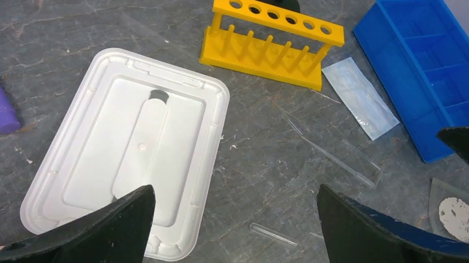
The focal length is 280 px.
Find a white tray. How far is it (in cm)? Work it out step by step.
Pixel: (128, 144)
Endpoints: (55, 136), (211, 172)
Apparent size = √((211 - 55)² + (172 - 136)²) = 160 px
Physical size ≈ 22.2 cm
Distance from the camera = focal length × physical size / apparent size = 280 × 22.2 / 160 = 38.9 cm
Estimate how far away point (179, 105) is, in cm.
45.4
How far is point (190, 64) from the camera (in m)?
0.491
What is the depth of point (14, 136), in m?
0.378
